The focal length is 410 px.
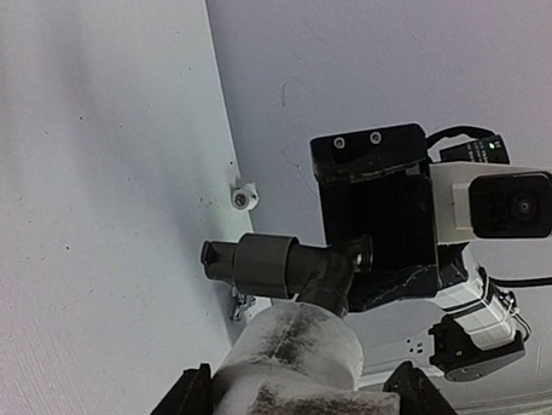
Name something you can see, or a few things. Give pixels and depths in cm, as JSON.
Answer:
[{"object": "fitting", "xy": [295, 372], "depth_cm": 9.0}]

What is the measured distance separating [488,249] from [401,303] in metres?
0.208

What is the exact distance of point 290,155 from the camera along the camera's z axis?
0.793 m

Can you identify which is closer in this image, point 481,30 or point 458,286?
point 458,286

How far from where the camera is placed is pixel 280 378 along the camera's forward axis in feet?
0.287

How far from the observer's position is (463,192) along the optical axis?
9.04 inches

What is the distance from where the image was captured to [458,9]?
2.034ft

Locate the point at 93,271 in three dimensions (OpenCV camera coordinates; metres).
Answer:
(-0.205, 0.074, 0.430)

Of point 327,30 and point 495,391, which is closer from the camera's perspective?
point 327,30

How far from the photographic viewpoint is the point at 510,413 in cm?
74.7

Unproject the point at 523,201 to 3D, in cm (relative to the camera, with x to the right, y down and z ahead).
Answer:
(13.4, -0.1, 19.6)

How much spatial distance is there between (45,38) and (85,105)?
0.095 metres

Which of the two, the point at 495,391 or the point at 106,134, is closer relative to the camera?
the point at 106,134

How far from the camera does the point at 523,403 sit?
2.404 ft

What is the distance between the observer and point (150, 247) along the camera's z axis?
0.530 metres

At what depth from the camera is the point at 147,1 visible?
571 mm

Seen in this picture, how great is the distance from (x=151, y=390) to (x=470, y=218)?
1.442 ft

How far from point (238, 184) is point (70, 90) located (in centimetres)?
41.6
